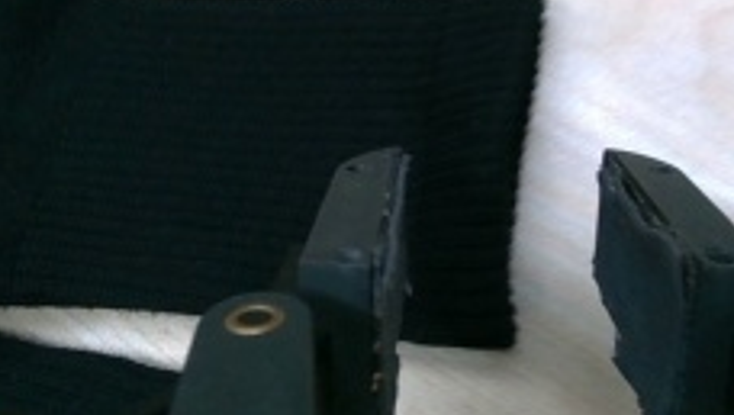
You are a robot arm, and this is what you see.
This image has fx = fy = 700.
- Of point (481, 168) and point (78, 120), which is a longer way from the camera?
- Point (78, 120).
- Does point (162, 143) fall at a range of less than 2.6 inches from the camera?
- No.
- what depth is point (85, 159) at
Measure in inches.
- 5.9 inches.
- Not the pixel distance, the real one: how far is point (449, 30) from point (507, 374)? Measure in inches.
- 2.6 inches.
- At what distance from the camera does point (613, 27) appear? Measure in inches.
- 5.4 inches.
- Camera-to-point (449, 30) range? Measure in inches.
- 5.3 inches.
